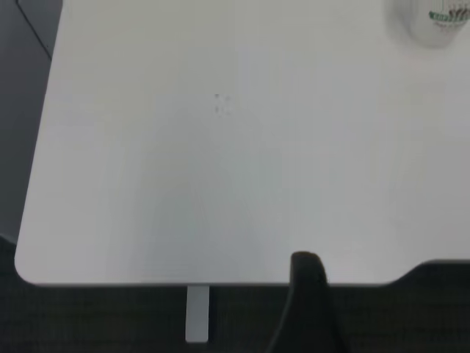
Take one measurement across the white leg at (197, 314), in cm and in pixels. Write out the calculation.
True span ~ 5.9 cm
Edge pixels: (186, 314), (208, 314)
Span in the image = 208 - 186 = 22 px
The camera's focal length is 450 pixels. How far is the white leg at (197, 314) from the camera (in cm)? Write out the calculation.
Depth = focal length * true span / span in the image = 450 * 5.9 / 22 = 120.7 cm
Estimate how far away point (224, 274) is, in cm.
48.2
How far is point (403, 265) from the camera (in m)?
0.484
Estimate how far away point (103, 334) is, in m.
1.252
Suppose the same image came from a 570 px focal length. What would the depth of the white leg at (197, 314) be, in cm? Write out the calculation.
Depth = focal length * true span / span in the image = 570 * 5.9 / 22 = 152.9 cm
